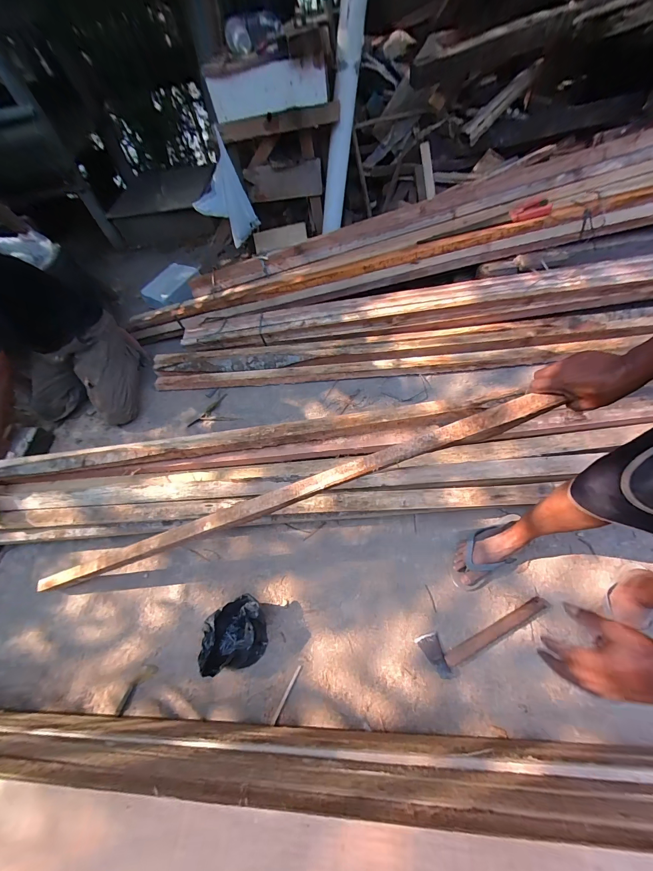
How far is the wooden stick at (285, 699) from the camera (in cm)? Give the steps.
Opposite edges: (300, 664), (272, 726)
Real size ≈ 18.0 cm
Size in the image = √((300 − 272)² + (726 − 664)²) = 68 px
Focal length ≈ 320 px
Distance from the camera = focal length × real size / size in the image = 320 × 18.0 / 68 = 84.7 cm
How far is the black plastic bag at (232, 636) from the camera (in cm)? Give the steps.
Opposite edges: (241, 595), (241, 669)
Real size ≈ 20.5 cm
Size in the image = 669 − 595 = 74 px
Distance from the camera = focal length × real size / size in the image = 320 × 20.5 / 74 = 88.6 cm
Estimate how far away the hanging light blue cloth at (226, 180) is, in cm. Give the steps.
Opposite edges: (213, 128), (258, 228)
Real size ≈ 50.3 cm
Size in the image = √((258 − 213)² + (228 − 128)²) = 110 px
Distance from the camera = focal length × real size / size in the image = 320 × 50.3 / 110 = 146.3 cm
